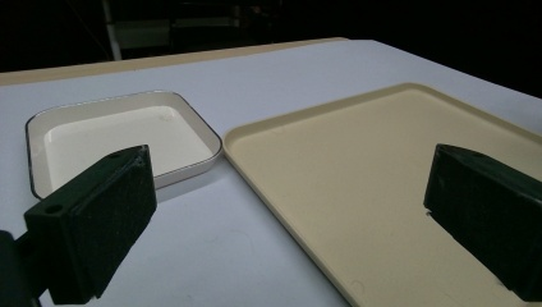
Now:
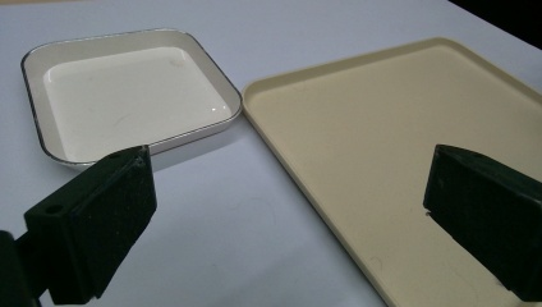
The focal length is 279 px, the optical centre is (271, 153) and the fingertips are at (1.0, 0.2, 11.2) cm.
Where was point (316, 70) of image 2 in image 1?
[293, 116]
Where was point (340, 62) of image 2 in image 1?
[316, 107]
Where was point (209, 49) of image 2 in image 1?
[194, 105]
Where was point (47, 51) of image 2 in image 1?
[50, 115]
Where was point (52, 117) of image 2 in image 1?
[47, 170]
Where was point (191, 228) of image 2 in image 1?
[168, 261]
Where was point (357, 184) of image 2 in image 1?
[336, 212]
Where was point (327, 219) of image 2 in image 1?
[306, 246]
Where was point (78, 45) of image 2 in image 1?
[77, 108]
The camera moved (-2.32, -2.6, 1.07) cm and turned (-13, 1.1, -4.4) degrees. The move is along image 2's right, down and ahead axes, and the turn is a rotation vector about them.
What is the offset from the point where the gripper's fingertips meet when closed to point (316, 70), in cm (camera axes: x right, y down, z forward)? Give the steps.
In image 1: (293, 116)
Lens distortion: small
With the camera's turn undone = (293, 116) rotated by (13, -1.1, 4.4) degrees = (294, 50)
Parallax in x = 294 − 316 = -22 px
Pixels from centre = 294 − 271 = 23 px
Depth = (focal length × move right − pixels from centre × move ahead) ÷ parallax = (279 × (-2.32) − 23 × 1.07) ÷ (-22) = (-647.28 − 24.61) ÷ (-22) = -671.89 ÷ (-22) = 30.5 cm
Right of the camera = (x − centre x) × depth ÷ focal length = (316 − 271) × 30.5 ÷ 279 = 4.9 cm
Down from the camera = (y − centre y) × depth ÷ focal length = (70 − 153) × 30.5 ÷ 279 = -9.1 cm
Offset = (right, down, depth) − fingertips = (4.9, -9.1, 30.5) − (1.0, 0.2, 11.2) = (3.9, -9.3, 19.3) cm
If I closed now, would that point be between the fingertips? no
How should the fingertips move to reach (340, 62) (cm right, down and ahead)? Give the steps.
In image 1: (316, 107)
Lens distortion: small
With the camera's turn undone = (316, 107) rotated by (13, -1.1, 4.4) degrees = (319, 42)
Parallax in x = 319 − 340 = -21 px
Pixels from centre = 319 − 271 = 48 px
Depth = (focal length × move right − pixels from centre × move ahead) ÷ parallax = (279 × (-2.32) − 48 × 1.07) ÷ (-21) = (-647.28 − 51.36) ÷ (-21) = -698.64 ÷ (-21) = 33.3 cm
Right of the camera ≈ 8.3 cm
Down from the camera ≈ -11.0 cm
Offset = (right, down, depth) − fingertips = (8.3, -11.0, 33.3) − (1.0, 0.2, 11.2) = (7.3, -11.2, 22.1) cm
If I closed now, would that point be between the fingertips? no
